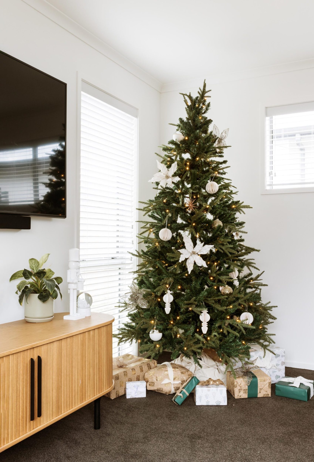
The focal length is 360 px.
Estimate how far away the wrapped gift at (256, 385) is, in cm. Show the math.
Edge pixels: (226, 385), (271, 382)
Physical span: about 31.4 cm
Span in pixels = sqrt((271 - 226)^2 + (385 - 382)^2) = 45 px
Depth = focal length * physical span / span in pixels = 360 * 31.4 / 45 = 251.2 cm
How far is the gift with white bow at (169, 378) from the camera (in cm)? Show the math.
Edge pixels: (144, 374), (192, 374)
Physical span: about 34.7 cm
Span in pixels = 192 - 144 = 48 px
Depth = focal length * physical span / span in pixels = 360 * 34.7 / 48 = 260.3 cm
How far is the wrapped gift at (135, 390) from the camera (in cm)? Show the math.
Edge pixels: (125, 389), (146, 389)
Physical span: about 14.3 cm
Span in pixels = 146 - 125 = 21 px
Depth = focal length * physical span / span in pixels = 360 * 14.3 / 21 = 245.1 cm
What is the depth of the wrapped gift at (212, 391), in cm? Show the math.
Edge pixels: (194, 391), (226, 391)
Physical span: about 21.4 cm
Span in pixels = 226 - 194 = 32 px
Depth = focal length * physical span / span in pixels = 360 * 21.4 / 32 = 240.7 cm
